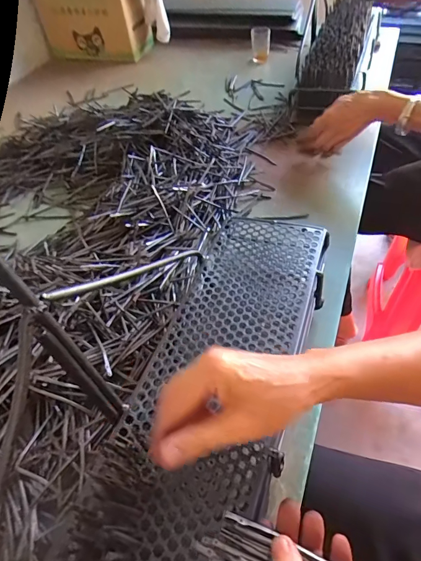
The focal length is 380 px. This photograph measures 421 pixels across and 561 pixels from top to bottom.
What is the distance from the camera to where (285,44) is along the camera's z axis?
3.896 feet

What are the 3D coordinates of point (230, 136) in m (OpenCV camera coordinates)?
(0.048, -0.328, 0.858)

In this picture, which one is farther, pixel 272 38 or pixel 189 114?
pixel 272 38

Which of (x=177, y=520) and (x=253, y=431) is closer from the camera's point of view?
(x=253, y=431)

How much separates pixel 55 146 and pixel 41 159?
0.041 meters

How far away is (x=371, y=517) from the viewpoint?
0.369 meters

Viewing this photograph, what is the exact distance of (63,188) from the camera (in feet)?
2.556

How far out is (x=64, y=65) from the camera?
1.357 meters

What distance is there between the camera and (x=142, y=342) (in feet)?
1.587

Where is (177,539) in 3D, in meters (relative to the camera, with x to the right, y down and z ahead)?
(-0.025, 0.200, 0.289)

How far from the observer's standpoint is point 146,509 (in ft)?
1.004

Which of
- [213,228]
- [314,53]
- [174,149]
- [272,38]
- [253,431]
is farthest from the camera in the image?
[272,38]

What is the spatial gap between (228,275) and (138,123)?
16.00 inches

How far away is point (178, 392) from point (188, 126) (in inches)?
23.95

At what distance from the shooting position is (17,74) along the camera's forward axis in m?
1.396

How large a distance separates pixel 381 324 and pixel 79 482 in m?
0.868

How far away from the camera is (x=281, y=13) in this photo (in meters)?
1.193

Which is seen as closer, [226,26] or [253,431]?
[253,431]

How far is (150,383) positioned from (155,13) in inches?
48.35

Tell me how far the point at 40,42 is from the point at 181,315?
50.21 inches

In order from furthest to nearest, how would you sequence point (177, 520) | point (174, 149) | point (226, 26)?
point (226, 26)
point (174, 149)
point (177, 520)

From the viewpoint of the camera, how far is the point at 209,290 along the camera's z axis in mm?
547

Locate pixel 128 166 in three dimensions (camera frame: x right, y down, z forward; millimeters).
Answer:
(-155, -216, 728)
